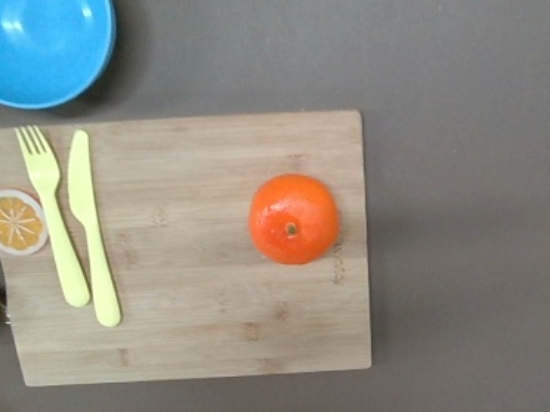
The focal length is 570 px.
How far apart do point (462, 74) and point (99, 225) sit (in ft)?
1.107

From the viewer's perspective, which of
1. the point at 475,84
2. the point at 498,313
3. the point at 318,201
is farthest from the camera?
the point at 498,313

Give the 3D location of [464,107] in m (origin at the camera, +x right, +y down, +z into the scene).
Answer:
(0.164, -0.086, 0.489)

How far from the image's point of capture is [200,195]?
0.510 m

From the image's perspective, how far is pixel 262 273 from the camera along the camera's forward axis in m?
0.517

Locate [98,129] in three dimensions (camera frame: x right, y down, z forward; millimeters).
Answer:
(-144, -62, 508)

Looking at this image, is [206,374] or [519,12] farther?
[206,374]

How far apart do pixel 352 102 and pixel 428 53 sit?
75 millimetres

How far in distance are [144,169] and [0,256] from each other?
0.153 m

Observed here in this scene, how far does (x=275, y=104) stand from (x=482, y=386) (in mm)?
332

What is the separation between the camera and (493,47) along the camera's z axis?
479 millimetres

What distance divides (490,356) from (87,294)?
37.9cm

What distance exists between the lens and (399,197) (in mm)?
507

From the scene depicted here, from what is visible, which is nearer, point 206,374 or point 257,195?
point 257,195

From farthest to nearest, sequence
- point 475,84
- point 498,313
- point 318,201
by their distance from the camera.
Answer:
point 498,313 > point 475,84 > point 318,201

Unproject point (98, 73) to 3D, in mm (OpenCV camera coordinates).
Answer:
(-131, -99, 466)

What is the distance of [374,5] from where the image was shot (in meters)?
0.483

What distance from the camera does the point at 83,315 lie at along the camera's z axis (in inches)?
21.25

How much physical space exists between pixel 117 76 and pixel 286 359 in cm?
28.8

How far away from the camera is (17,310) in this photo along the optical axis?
1.785ft

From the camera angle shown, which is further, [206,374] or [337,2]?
[206,374]

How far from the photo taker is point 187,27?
501 millimetres

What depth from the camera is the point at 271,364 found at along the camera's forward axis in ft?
1.749
